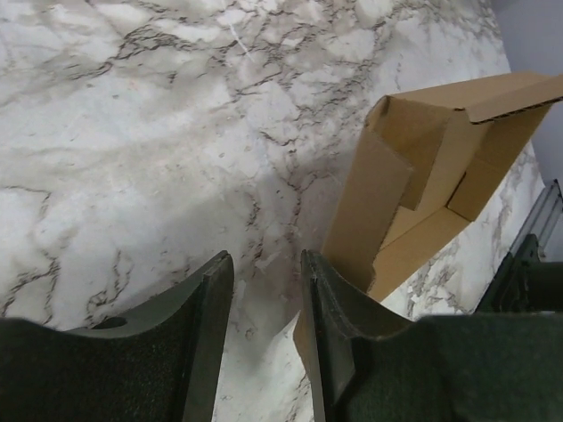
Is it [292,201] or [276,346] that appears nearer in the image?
[276,346]

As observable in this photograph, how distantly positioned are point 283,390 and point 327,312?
13.7 centimetres

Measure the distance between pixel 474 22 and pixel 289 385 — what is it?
1.822ft

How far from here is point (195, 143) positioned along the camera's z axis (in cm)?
18.3

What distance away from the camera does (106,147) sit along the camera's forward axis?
0.15 m

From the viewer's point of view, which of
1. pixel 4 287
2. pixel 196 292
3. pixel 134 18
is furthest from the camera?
pixel 134 18

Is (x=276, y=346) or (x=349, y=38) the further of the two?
(x=349, y=38)

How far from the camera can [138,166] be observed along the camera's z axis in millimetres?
163

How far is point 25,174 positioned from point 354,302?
5.17 inches

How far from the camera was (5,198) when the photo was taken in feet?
0.42

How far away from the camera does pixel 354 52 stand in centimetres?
29.1

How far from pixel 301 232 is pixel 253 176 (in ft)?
0.16

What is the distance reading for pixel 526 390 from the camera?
0.03 metres

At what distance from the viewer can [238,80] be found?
0.21 meters

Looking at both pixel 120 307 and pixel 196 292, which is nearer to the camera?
pixel 196 292

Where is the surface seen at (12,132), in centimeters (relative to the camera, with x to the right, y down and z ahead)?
(-10.3, -3.0, 13.4)

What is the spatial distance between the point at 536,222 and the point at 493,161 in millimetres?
354

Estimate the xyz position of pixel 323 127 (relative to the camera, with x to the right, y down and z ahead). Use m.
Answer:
(0.030, -0.060, 0.251)

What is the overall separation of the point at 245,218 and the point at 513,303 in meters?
0.39

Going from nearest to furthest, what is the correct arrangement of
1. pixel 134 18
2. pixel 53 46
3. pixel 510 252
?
pixel 53 46 < pixel 134 18 < pixel 510 252

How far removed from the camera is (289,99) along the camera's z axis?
0.23 meters

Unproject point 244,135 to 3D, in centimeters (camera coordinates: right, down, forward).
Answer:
(-2.2, -4.4, 20.5)

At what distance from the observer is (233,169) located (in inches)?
7.73
